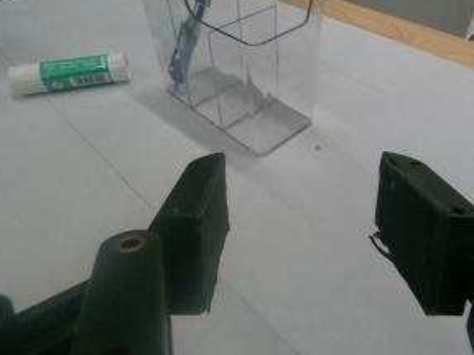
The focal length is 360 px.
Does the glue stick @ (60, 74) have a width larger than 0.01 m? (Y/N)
Y
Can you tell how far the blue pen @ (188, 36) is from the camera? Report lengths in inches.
I'd say 9.4 in.
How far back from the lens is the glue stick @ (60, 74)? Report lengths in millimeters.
Maybe 306 mm.
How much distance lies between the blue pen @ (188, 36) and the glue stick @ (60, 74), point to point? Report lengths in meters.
Around 0.144 m, point to point.
